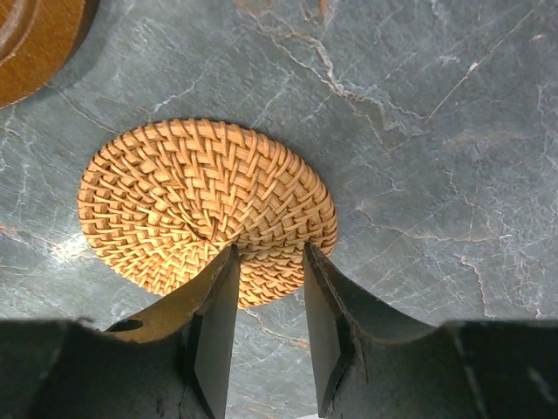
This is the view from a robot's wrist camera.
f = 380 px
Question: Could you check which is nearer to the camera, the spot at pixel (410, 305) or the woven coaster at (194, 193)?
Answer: The woven coaster at (194, 193)

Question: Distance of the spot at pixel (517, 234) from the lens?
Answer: 15.6 cm

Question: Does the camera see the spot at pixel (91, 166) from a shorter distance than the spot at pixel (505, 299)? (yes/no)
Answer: Yes

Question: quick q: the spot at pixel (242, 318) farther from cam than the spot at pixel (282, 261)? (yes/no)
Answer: Yes

